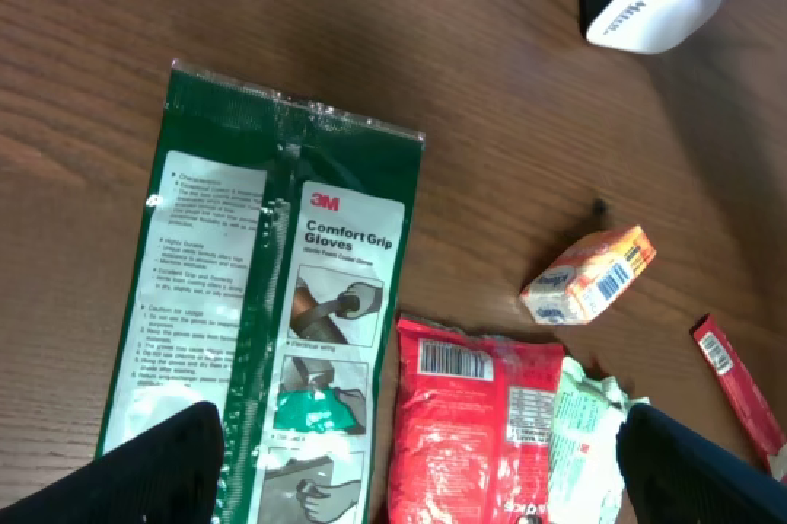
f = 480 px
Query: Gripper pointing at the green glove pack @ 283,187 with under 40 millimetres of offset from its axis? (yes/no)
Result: no
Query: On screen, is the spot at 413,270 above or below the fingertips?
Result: above
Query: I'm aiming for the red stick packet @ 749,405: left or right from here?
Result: right
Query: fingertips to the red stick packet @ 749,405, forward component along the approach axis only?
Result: 0.217 metres
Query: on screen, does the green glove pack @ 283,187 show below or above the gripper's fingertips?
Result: above
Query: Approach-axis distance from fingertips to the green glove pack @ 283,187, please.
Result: 0.176 metres
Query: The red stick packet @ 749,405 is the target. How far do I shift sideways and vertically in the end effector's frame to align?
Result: 0.267 metres to the right and 0.196 metres down
